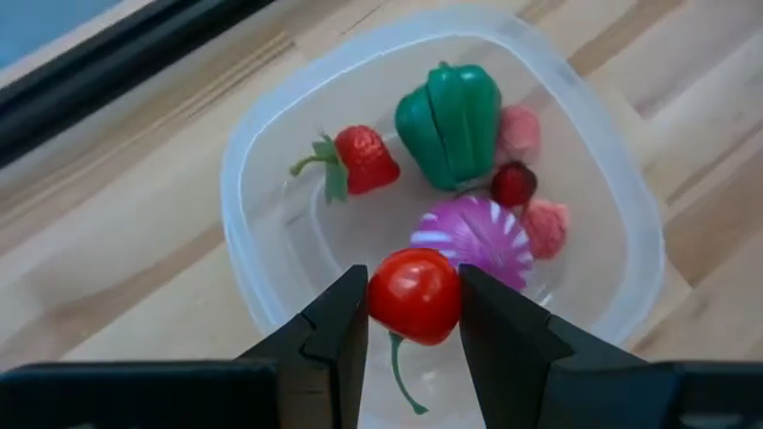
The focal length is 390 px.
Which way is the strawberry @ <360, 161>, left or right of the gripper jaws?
left

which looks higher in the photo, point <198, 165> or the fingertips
point <198, 165>

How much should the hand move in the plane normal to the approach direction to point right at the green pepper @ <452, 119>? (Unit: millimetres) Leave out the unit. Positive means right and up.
[19, 38]

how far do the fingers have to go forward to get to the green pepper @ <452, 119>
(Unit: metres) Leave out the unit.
0.074

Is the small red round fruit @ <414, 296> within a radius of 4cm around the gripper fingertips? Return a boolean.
true

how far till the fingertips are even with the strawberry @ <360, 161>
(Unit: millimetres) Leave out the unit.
76

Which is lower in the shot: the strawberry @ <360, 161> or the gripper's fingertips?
the gripper's fingertips

